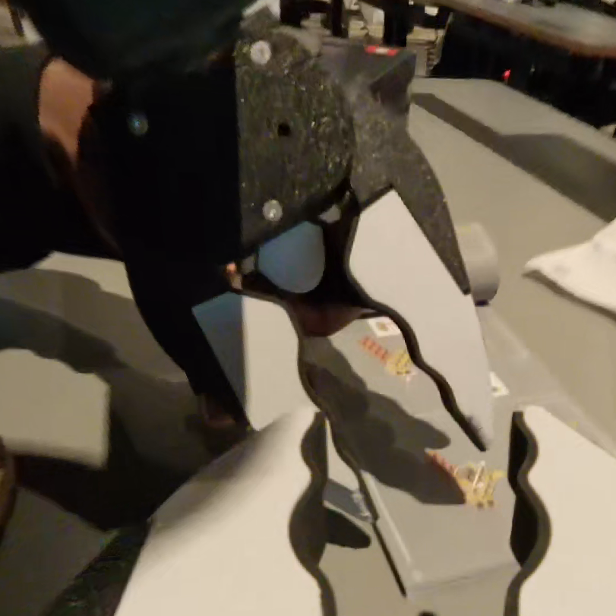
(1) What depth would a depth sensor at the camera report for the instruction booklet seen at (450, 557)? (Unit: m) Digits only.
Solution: 0.208
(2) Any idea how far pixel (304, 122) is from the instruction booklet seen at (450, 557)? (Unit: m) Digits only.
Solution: 0.152
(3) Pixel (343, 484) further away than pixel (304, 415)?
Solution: yes
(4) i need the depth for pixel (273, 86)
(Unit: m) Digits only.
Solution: 0.202
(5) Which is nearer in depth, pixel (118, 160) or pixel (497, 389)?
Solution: pixel (118, 160)
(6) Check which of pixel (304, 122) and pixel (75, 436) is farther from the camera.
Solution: pixel (75, 436)
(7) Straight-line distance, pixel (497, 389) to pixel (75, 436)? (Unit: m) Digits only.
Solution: 0.197
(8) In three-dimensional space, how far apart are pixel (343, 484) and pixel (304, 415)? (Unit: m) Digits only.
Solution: 0.092
